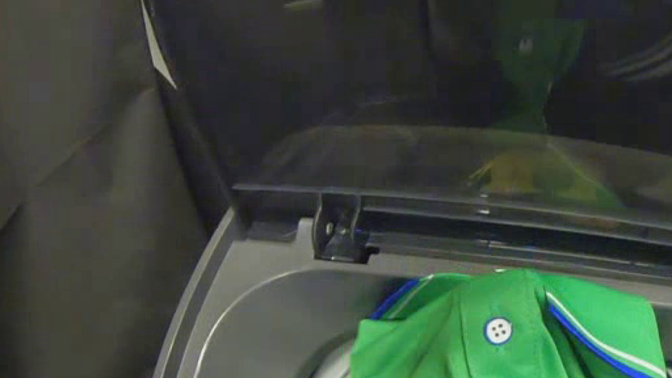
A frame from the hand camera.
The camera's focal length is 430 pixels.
Question: I'd like the distance from the camera to the point at 458,221. (in m) Just the number.
Answer: 0.219

Question: What distance is there between the point at 646,280 and the point at 373,169 (m)? Just the number.
Answer: 0.157

Question: Depth-wise, how much farther is the point at 159,126 than the point at 486,251 (m)? Just the number.
Answer: 0.369

Question: Under 0.1 m from the camera, the point at 446,67?
Answer: no

